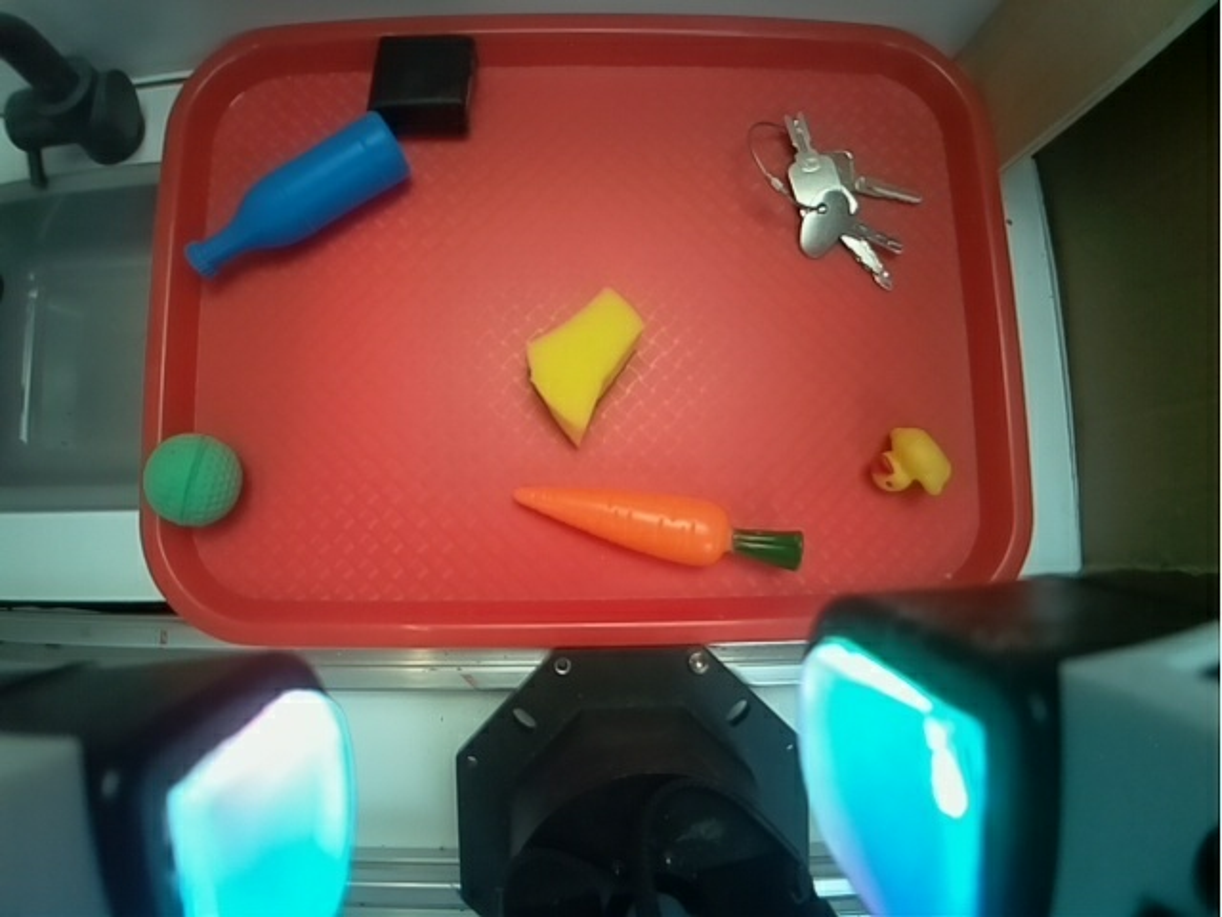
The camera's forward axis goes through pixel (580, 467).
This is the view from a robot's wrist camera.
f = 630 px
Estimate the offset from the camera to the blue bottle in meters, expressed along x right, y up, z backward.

(-0.101, 0.139, -0.280)

